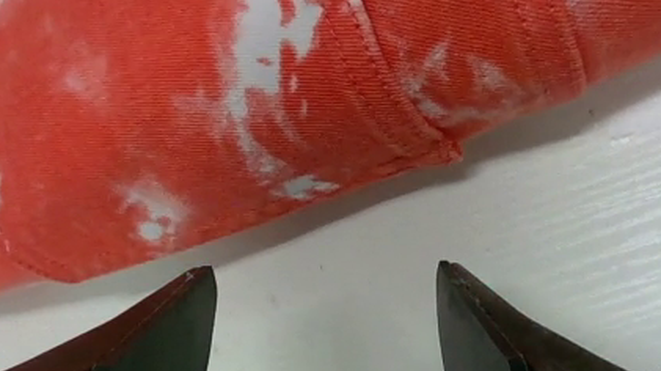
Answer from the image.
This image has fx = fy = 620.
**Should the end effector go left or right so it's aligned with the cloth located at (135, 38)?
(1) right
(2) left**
2

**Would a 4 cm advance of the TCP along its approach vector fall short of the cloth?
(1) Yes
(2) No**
1

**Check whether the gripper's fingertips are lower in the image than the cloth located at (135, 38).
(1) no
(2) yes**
2

